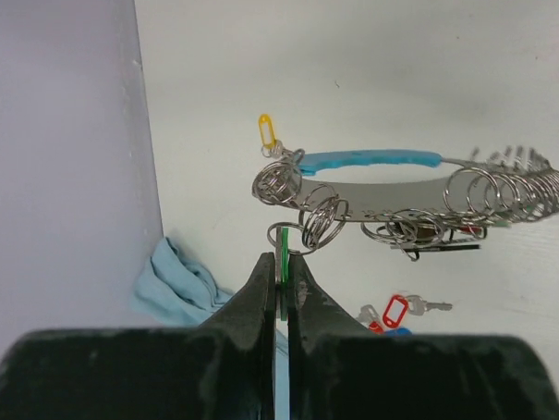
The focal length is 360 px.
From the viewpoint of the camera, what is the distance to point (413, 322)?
43.2cm

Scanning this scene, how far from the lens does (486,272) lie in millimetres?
371

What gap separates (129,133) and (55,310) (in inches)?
12.91

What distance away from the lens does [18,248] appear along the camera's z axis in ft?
1.795

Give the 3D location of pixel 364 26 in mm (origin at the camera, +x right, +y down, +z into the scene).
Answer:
(95, -205, 399)

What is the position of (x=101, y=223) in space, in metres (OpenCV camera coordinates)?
(-0.315, 0.024, 0.642)

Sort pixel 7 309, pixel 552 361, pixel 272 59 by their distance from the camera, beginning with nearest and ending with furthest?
pixel 552 361 < pixel 272 59 < pixel 7 309

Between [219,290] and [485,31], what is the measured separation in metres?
0.523

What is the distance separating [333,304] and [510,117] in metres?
0.336

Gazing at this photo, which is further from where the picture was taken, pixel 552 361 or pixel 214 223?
pixel 214 223

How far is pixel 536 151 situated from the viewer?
32.5cm

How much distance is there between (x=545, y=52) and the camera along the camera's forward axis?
0.307 meters

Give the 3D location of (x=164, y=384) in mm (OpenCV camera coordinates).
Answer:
(-10, 15, 31)

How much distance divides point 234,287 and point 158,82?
0.381 m

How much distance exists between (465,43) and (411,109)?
0.254ft

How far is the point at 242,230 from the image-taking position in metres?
0.582

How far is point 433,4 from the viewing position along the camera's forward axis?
0.352m

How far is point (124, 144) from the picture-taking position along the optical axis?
0.666 metres

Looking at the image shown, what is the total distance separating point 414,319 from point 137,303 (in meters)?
0.495

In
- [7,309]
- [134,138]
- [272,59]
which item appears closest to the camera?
[272,59]

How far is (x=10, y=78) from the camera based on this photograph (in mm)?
524

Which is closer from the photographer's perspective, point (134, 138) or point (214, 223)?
point (214, 223)

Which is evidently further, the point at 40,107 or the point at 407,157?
the point at 40,107
